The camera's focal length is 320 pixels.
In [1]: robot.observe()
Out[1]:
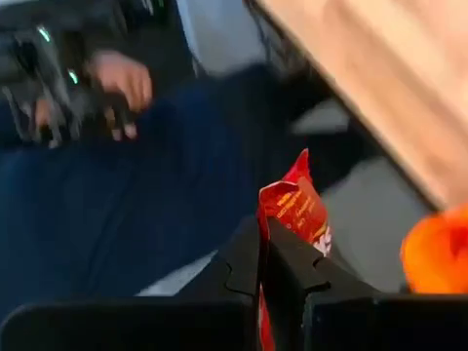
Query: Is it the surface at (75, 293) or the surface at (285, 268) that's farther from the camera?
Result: The surface at (75, 293).
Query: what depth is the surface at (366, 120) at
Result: Around 44.2 cm.
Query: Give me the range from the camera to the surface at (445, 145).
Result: The surface at (445, 145) sits about 36.7 cm away.
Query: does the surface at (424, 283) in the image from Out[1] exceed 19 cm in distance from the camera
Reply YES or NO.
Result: YES
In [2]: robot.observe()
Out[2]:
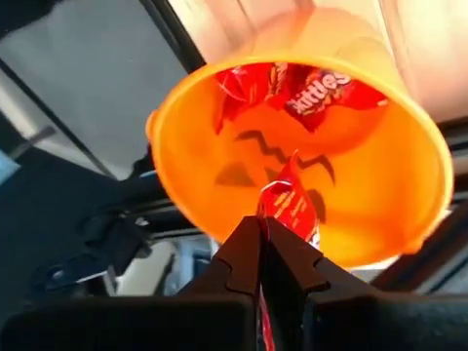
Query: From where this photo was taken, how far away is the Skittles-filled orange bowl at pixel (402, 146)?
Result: Around 17.8 cm.
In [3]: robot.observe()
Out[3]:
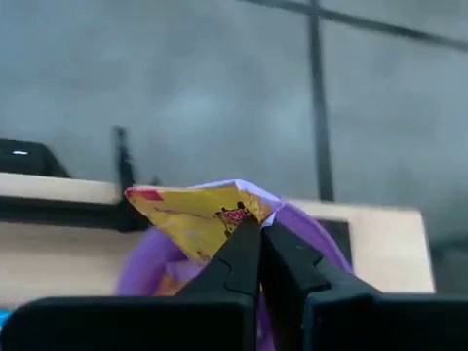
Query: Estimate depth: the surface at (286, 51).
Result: The depth is 156.0 cm.
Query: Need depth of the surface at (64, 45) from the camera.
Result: I'd estimate 127.4 cm.
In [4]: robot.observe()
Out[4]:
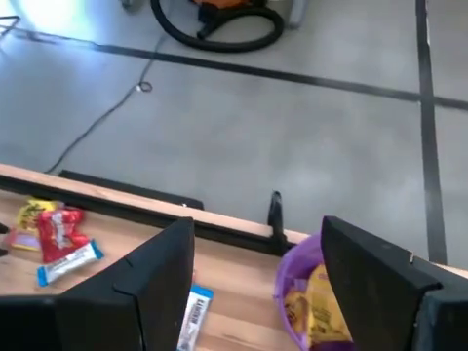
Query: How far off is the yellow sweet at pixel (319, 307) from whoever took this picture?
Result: I'd say 39.6 cm.
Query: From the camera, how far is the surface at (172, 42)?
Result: It's roughly 205.4 cm from the lens.
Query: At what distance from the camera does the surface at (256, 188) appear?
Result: That's 150.0 cm.
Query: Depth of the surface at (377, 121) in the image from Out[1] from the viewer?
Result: The camera is 43.0 cm from the surface at (377, 121) in the image from Out[1].
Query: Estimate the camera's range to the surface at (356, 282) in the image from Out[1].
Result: Roughly 6.4 cm.
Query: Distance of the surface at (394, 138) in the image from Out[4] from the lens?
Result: Roughly 164.8 cm.
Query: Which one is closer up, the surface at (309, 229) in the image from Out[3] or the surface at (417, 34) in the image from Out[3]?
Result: The surface at (309, 229) in the image from Out[3].
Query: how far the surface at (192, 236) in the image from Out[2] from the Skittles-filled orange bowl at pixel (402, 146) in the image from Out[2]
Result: It's about 30.1 cm.
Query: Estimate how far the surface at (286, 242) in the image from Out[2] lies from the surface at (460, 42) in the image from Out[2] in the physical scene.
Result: Approximately 19.6 cm.
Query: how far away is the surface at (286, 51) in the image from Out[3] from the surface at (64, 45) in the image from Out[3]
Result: They're about 99.6 cm apart.
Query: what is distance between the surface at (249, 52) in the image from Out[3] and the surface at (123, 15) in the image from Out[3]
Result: Around 58.5 cm, point to point.
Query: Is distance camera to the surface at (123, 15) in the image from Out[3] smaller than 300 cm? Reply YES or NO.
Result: YES
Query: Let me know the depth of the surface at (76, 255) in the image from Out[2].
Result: It's 38.7 cm away.
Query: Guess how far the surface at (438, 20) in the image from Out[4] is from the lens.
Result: The surface at (438, 20) in the image from Out[4] sits about 216.6 cm away.
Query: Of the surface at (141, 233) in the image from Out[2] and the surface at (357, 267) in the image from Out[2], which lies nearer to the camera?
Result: The surface at (357, 267) in the image from Out[2], I think.
